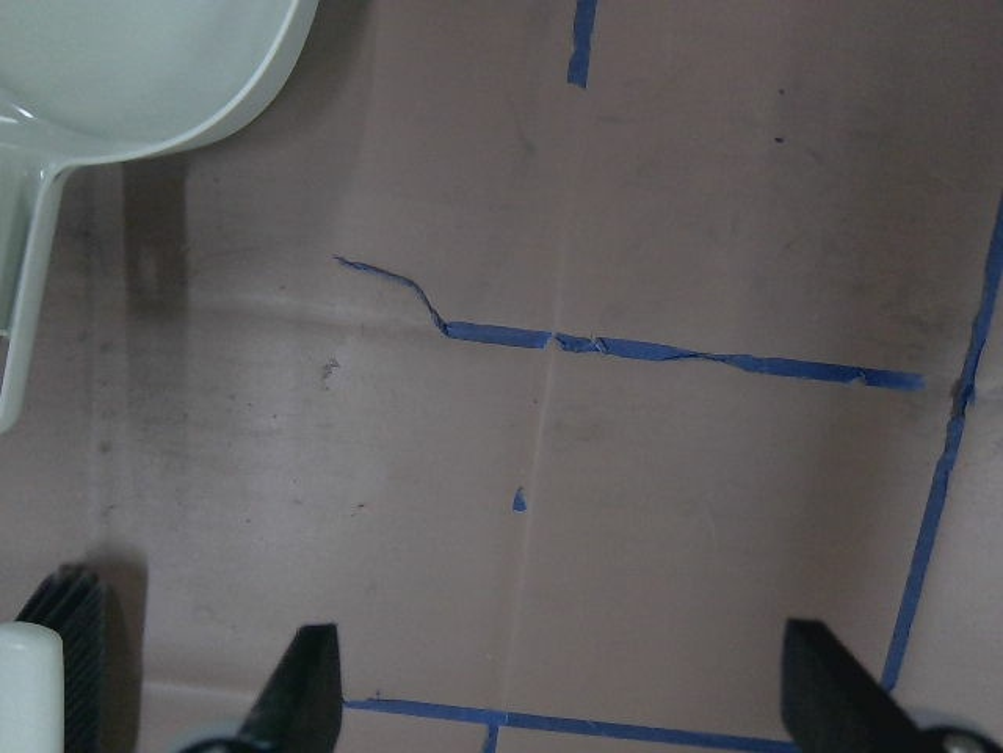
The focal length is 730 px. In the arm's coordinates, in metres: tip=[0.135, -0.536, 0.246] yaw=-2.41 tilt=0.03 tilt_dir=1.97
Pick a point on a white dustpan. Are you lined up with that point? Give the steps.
White dustpan: at (105, 79)
Spot straight below the gripper: (531, 415)
Offset right in the image: about -0.218 m
Offset up in the image: about 0.185 m
Image right, in the arm's axes = (cos(yaw), sin(yaw)) = (cos(-2.41), sin(-2.41)) = (-0.744, -0.668)
Image up, in the arm's axes = (-sin(yaw), cos(yaw)) = (0.668, -0.744)
Move = offset right * image right + offset up * image up = -0.218 * (-0.744, -0.668) + 0.185 * (0.668, -0.744) = (0.286, 0.008) m
Goal = tip + move = (0.135, -0.536) + (0.286, 0.008) = (0.421, -0.528) m
Distance to move = sqrt(0.286^2 + 0.008^2) = 0.286 m
Lined up (within 0.02 m)? 0.286 >= 0.02, so no
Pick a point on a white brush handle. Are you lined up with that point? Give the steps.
White brush handle: at (28, 647)
Spot straight below the gripper: (531, 415)
Offset right in the image: about -0.272 m
Offset up in the image: about -0.111 m
Image right, in the arm's axes = (cos(yaw), sin(yaw)) = (cos(-2.41), sin(-2.41)) = (-0.744, -0.668)
Image up, in the arm's axes = (-sin(yaw), cos(yaw)) = (0.668, -0.744)
Move = offset right * image right + offset up * image up = -0.272 * (-0.744, -0.668) + (-0.111) * (0.668, -0.744) = (0.128, 0.264) m
Goal = tip + move = (0.135, -0.536) + (0.128, 0.264) = (0.263, -0.272) m
Distance to move = sqrt(0.128^2 + 0.264^2) = 0.293 m
Lined up (within 0.02 m)? 0.293 >= 0.02, so no
